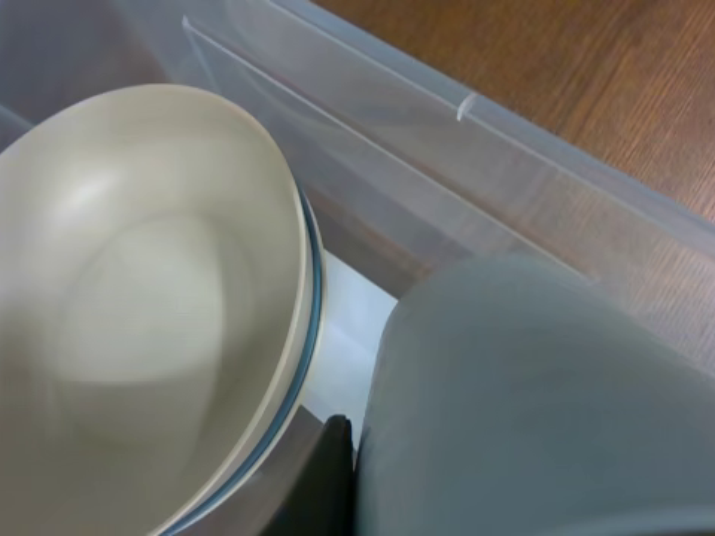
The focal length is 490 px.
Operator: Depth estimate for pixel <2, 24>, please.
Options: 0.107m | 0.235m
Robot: 0.235m
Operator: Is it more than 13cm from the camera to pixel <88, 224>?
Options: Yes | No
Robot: Yes
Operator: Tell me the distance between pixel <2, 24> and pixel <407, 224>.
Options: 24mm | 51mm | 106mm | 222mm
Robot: 222mm
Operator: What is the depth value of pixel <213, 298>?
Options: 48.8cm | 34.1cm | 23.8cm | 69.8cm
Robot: 23.8cm
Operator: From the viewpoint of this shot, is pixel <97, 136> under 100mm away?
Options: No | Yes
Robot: No
